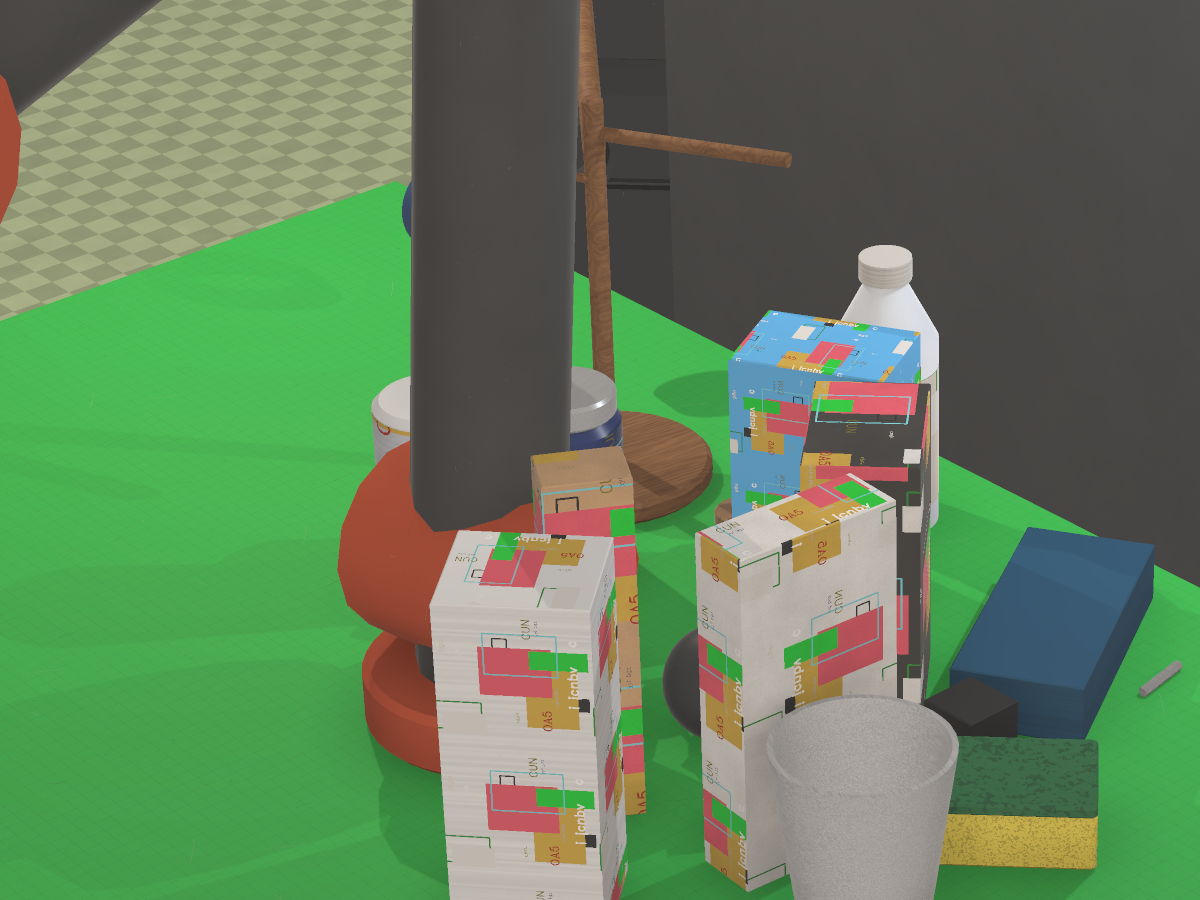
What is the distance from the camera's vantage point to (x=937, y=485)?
87.90 inches

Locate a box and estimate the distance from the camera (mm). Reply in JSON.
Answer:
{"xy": [1059, 628], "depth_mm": 2064}

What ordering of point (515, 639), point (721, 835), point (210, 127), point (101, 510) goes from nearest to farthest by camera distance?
point (515, 639), point (721, 835), point (101, 510), point (210, 127)

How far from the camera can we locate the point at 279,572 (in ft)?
7.284

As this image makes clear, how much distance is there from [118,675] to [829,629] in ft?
1.468

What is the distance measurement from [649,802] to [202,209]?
258.2 cm

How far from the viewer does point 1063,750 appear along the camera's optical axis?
1.956m

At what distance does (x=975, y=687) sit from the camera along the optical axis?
6.617 ft

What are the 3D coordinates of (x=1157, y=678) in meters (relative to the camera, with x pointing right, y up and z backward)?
(0.297, -0.122, -2.073)

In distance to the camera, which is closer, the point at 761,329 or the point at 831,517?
the point at 831,517

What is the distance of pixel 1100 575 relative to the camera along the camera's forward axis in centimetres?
211.1

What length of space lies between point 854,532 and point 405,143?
2817 millimetres

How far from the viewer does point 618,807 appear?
6.243 ft

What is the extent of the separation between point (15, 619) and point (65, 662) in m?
0.059

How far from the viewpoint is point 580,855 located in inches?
73.11

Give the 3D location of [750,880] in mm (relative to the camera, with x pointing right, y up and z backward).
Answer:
(74, -212, -1918)

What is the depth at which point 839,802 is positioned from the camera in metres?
1.815

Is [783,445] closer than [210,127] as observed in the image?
Yes
